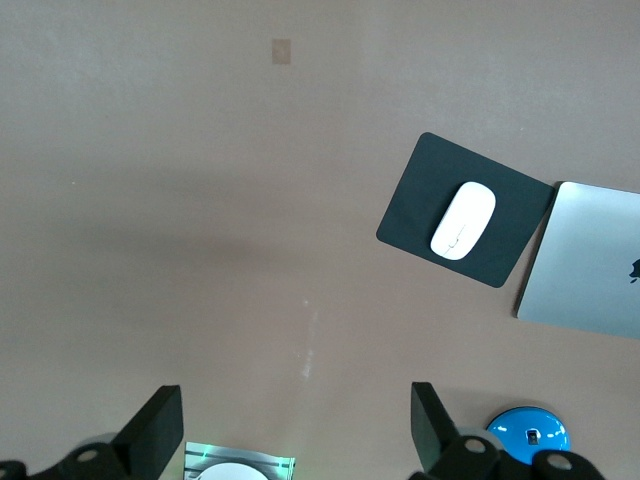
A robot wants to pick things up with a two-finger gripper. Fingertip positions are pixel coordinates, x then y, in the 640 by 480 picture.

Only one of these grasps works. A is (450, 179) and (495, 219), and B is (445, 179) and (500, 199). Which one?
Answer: A

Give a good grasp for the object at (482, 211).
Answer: [[434, 208], [485, 232]]

